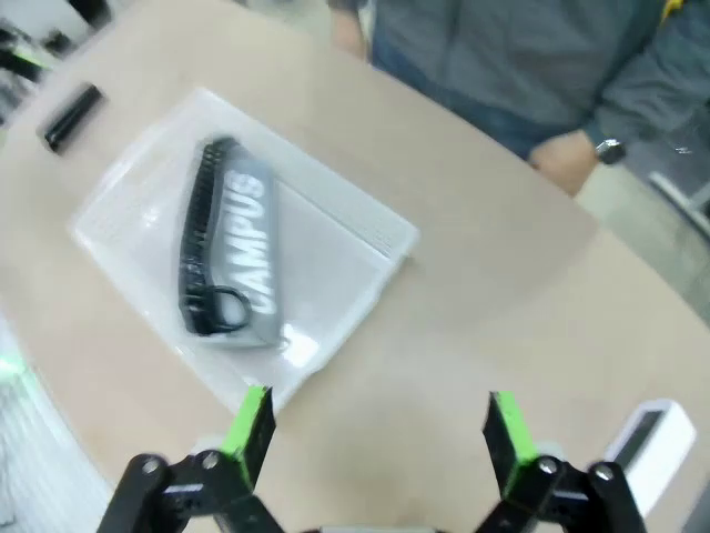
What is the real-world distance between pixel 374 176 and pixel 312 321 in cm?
18.2

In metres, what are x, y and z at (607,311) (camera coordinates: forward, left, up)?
(0.344, -0.257, -0.032)

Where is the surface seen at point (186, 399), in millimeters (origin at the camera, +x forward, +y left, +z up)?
(361, 157, -117)

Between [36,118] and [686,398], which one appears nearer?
[686,398]

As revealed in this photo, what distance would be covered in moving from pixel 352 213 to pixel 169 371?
0.242 meters

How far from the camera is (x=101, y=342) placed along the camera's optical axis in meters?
0.399

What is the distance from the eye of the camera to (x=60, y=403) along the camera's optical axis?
394 millimetres

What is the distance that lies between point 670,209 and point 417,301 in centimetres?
131.1

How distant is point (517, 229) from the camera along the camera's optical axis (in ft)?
1.279

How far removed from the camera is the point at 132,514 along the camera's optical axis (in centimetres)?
7.7

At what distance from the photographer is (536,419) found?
328 millimetres

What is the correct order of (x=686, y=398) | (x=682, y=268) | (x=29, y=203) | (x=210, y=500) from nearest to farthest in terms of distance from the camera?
(x=210, y=500)
(x=686, y=398)
(x=29, y=203)
(x=682, y=268)

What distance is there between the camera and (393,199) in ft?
1.401

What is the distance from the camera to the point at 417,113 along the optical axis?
457mm

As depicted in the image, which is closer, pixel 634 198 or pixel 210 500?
pixel 210 500

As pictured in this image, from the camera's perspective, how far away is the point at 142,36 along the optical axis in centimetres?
52.8

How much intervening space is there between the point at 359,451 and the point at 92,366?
1.022 ft

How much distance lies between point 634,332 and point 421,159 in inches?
11.64

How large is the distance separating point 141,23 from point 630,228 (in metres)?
1.437

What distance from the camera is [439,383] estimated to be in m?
0.358

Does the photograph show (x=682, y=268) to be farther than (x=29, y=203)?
Yes

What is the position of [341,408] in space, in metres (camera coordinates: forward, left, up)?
(0.370, 0.007, -0.122)

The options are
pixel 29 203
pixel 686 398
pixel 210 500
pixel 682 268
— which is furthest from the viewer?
pixel 682 268
